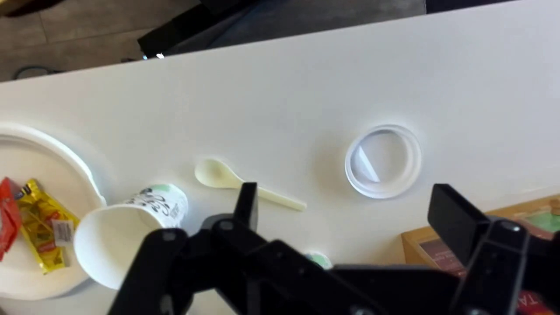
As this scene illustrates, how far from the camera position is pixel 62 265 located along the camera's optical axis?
0.410m

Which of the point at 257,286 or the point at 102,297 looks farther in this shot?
the point at 102,297

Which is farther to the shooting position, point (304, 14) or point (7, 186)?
point (304, 14)

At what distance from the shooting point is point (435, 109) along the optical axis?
39.3 cm

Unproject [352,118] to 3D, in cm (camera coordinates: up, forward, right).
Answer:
(4.9, 39.1, 8.6)

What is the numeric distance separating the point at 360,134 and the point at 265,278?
1.056 feet

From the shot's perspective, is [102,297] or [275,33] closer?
[102,297]

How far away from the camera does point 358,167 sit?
1.312 ft

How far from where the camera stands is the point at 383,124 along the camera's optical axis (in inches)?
15.48

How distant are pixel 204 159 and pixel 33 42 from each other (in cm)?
123.1

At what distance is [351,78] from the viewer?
0.381 m

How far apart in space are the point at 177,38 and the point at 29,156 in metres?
0.819

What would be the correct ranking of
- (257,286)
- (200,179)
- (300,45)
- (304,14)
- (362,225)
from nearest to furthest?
(257,286) < (300,45) < (200,179) < (362,225) < (304,14)

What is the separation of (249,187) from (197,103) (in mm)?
258

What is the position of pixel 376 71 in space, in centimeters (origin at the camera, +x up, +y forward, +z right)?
(10.3, 38.0, 11.1)

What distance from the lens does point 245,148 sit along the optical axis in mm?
394

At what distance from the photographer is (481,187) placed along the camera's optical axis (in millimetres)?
418

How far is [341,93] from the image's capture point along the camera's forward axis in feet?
1.259

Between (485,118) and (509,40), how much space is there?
0.094 meters

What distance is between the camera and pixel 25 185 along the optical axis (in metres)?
0.383

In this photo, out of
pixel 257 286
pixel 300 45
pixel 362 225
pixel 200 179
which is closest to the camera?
pixel 257 286

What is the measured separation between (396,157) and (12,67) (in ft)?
4.754

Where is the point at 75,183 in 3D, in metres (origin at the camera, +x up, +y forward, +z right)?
(-0.030, 0.390, -0.251)
